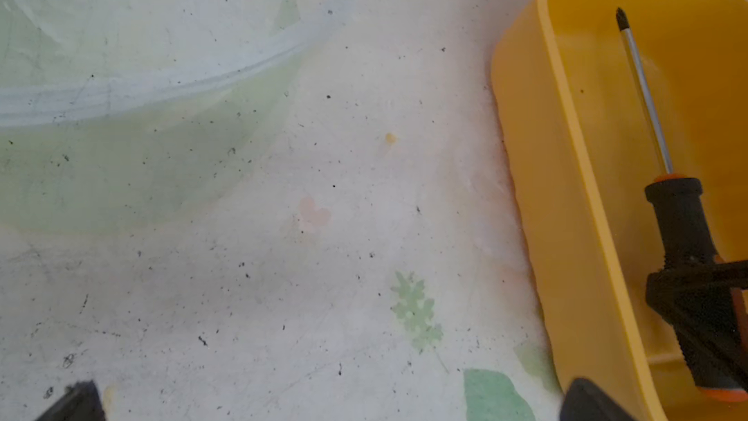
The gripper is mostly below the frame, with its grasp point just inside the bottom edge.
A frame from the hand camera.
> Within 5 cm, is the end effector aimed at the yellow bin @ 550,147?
no
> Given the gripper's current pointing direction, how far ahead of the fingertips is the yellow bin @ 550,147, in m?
Looks like 0.140 m.
